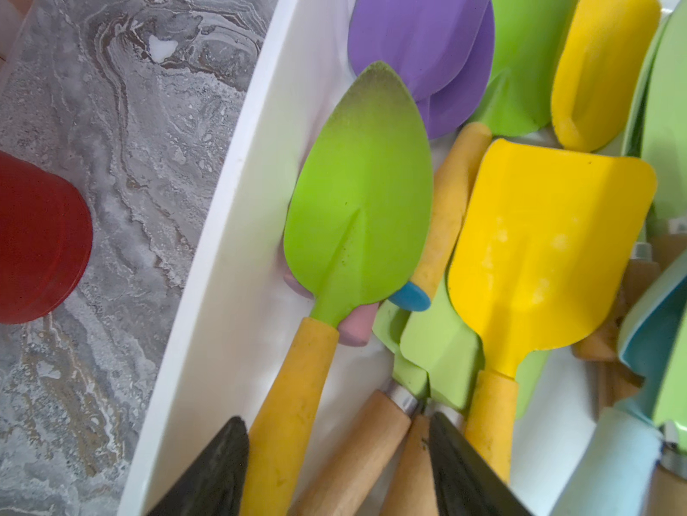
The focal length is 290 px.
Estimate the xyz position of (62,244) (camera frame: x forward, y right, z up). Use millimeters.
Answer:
(158, -158, 7)

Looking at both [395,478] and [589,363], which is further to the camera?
[589,363]

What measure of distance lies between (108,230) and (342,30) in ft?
0.576

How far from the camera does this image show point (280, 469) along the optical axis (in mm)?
84

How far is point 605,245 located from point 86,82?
308 mm

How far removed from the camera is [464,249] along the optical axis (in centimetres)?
13.4

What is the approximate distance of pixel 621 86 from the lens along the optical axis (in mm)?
154

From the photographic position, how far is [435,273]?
118 mm

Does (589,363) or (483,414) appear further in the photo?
(589,363)

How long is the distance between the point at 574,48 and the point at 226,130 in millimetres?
192

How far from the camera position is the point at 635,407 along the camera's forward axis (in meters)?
0.114

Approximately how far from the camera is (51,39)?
0.195 meters

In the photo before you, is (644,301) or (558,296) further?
(558,296)

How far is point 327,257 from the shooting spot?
4.82 inches

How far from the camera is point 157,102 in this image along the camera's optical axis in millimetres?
186

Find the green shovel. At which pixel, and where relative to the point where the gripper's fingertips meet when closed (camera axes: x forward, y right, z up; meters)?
(357, 200), offset (0.024, 0.007, 0.074)

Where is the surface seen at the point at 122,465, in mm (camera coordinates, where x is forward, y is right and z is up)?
(152, -121, -106)

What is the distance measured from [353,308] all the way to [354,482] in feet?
0.242
